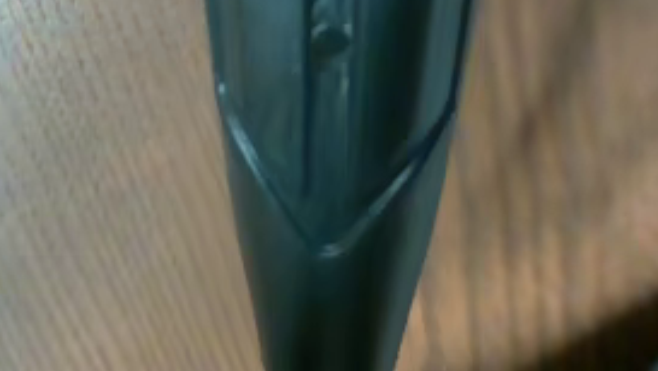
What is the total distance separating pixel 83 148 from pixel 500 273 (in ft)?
0.44

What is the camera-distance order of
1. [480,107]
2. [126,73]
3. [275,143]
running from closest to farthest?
[275,143] → [126,73] → [480,107]

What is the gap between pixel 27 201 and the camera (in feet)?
0.70

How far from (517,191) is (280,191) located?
0.19m

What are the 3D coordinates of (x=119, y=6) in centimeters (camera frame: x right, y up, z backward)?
(-5.3, 4.5, -19.8)

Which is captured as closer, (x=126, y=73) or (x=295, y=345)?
(x=295, y=345)

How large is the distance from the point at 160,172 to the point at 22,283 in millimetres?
52

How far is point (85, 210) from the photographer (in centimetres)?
21.8

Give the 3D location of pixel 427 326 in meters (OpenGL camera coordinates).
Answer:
(0.032, -0.046, -0.256)

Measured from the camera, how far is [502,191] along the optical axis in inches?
9.47

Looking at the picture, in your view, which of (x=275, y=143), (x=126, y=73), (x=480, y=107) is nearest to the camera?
(x=275, y=143)

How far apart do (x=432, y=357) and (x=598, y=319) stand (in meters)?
0.06

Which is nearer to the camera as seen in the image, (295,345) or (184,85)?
(295,345)

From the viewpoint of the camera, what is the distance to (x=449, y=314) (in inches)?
10.05

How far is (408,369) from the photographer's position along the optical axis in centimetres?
26.1

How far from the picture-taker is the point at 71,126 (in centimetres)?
20.8

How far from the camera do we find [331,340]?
72 mm

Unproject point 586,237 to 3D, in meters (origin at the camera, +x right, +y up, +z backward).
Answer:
(0.084, -0.017, -0.253)

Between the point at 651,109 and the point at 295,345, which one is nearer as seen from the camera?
the point at 295,345

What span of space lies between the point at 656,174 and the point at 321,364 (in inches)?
8.09

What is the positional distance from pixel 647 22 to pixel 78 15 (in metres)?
0.16

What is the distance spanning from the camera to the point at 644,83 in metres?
0.23

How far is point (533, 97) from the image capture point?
23.0cm
